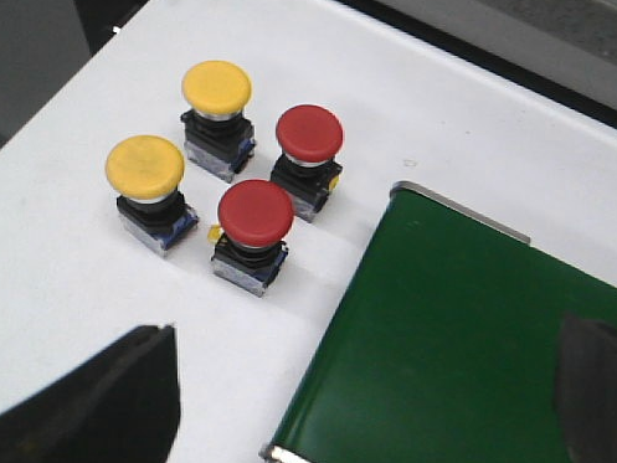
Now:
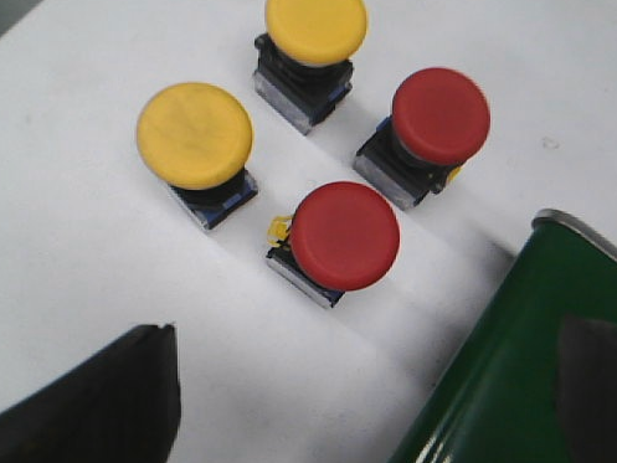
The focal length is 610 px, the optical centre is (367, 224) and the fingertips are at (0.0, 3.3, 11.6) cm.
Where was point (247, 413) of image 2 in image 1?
[213, 382]
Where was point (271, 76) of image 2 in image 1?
[195, 139]
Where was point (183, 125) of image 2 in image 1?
[136, 160]
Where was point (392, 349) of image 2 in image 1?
[318, 319]
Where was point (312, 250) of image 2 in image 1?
[234, 222]
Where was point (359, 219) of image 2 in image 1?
[263, 197]
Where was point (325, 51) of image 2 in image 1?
[225, 105]
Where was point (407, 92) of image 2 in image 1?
[284, 121]
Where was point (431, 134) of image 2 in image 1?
[303, 143]
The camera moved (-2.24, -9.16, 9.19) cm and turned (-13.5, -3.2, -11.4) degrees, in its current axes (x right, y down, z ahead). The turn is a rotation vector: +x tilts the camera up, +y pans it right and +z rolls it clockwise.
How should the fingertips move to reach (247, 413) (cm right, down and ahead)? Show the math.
Same point in image 1: (213, 382)
Lens distortion: small
Without the rotation = (213, 382) rotated by (13.5, 3.2, 11.4) degrees = (239, 206)
Disparity in y = 206 - 413 = -207 px
Pixels from centre = 206 - 224 = -18 px
Depth = (focal length * move down - pixels from centre * move ahead) / disparity = (610 * (-9.16) - (-18) * 9.19) / (-207) = (-5587.6 - (-165.42)) / (-207) = -5422.18 / (-207) = 26.2 cm
Right of the camera = (x - centre x) * depth / focal length = (247 - 367) * 26.2 / 610 = -5.2 cm
Down from the camera = (y - centre y) * depth / focal length = (413 - 224) * 26.2 / 610 = 8.1 cm
From the fingertips = (right, down, depth) - fingertips = (-5.2, 8.1, 26.2) - (0.0, 3.3, 11.6) = (-5.2, 4.8, 14.6) cm
Between the fingers? no
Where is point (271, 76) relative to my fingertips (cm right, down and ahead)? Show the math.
Same point in image 1: (195, 139)
Lens distortion: small
Without the rotation = (195, 139) rotated by (13.5, 3.2, 11.4) degrees = (257, -44)
Disparity in y = -44 - 76 = -120 px
Pixels from centre = -44 - 224 = -268 px
Depth = (focal length * move down - pixels from centre * move ahead) / disparity = (610 * (-9.16) - (-268) * 9.19) / (-120) = (-5587.6 - (-2462.92)) / (-120) = -3124.68 / (-120) = 26.0 cm
Right of the camera = (x - centre x) * depth / focal length = (271 - 367) * 26.0 / 610 = -4.1 cm
Down from the camera = (y - centre y) * depth / focal length = (76 - 224) * 26.0 / 610 = -6.3 cm
From the fingertips = (right, down, depth) - fingertips = (-4.1, -6.3, 26.0) - (0.0, 3.3, 11.6) = (-4.1, -9.6, 14.4) cm
Between the fingers? no
